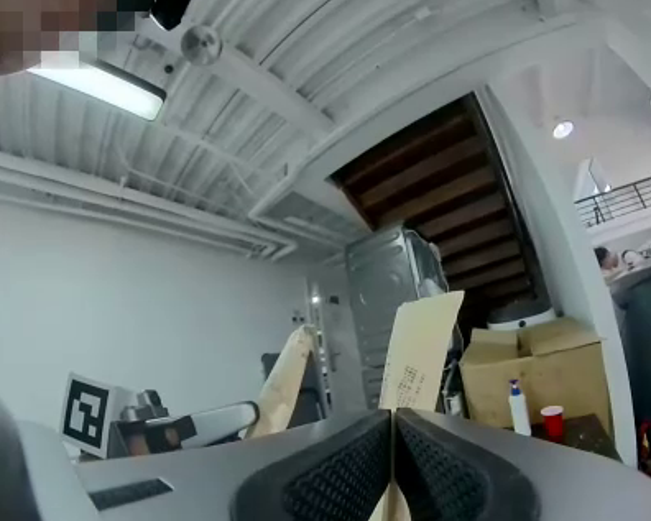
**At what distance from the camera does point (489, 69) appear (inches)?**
42.8 inches

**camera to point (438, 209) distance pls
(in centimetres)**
206.1 centimetres

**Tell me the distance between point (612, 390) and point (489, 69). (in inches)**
71.7 inches

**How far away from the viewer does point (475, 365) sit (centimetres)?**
77.0 centimetres

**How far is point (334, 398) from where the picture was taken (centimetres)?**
287.1 centimetres

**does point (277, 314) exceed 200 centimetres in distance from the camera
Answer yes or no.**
yes

